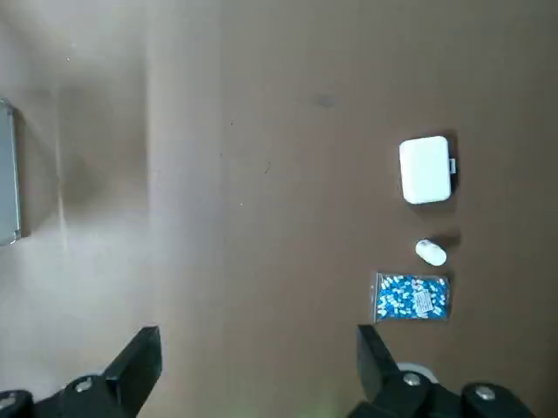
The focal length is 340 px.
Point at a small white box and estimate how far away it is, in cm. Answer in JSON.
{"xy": [423, 156], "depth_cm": 55.8}
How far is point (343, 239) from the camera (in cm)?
61.5
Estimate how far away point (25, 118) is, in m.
0.59
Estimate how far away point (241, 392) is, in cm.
66.6
